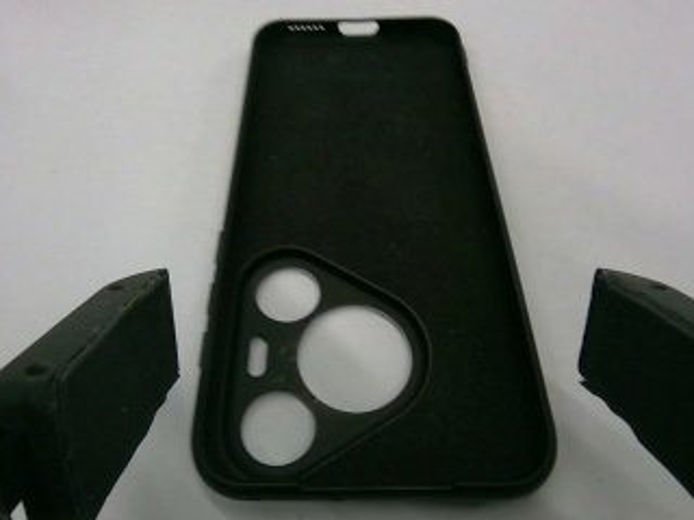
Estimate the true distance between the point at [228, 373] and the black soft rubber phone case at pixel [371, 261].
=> 49 mm
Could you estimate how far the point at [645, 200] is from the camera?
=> 145 mm
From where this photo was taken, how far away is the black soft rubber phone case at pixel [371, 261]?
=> 135 mm
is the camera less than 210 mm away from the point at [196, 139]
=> yes
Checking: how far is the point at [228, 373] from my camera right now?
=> 119 mm
